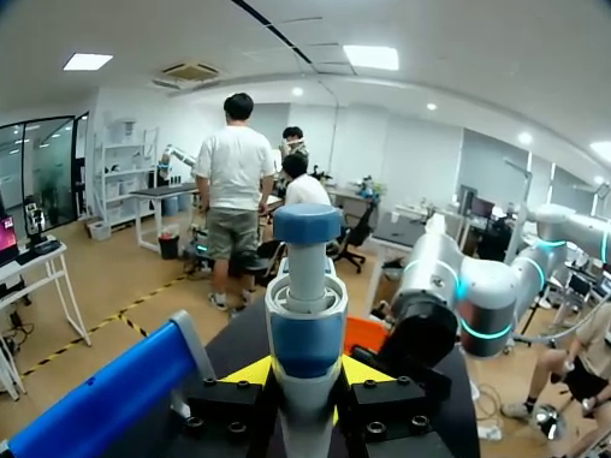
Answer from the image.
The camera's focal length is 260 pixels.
Length of the straight line joining the pipette seen at (307, 322) and point (132, 284)?
Answer: 2.70 m.
For this photo, is point (94, 256) or the pipette seen at (307, 322) closer to the camera?
Answer: The pipette seen at (307, 322).
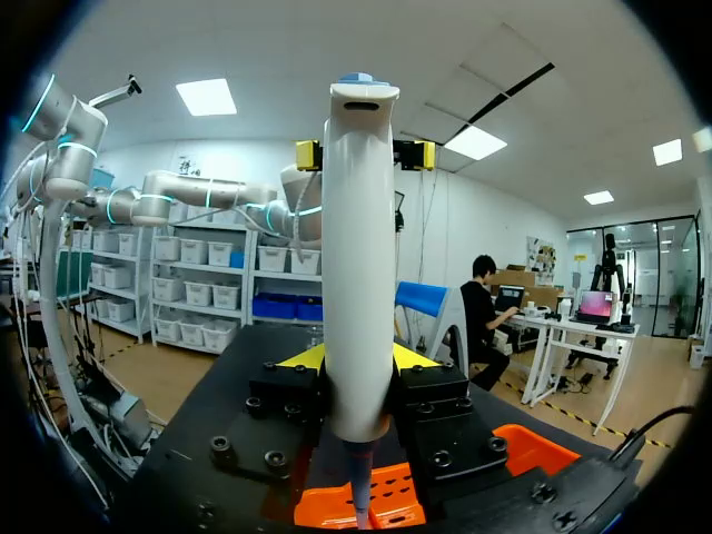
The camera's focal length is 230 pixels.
Length of the straight line joining point (472, 176) and point (544, 264)?
Answer: 2.58 m.
For this photo, is point (240, 369) or point (472, 176) closer to the camera?
Answer: Point (240, 369).
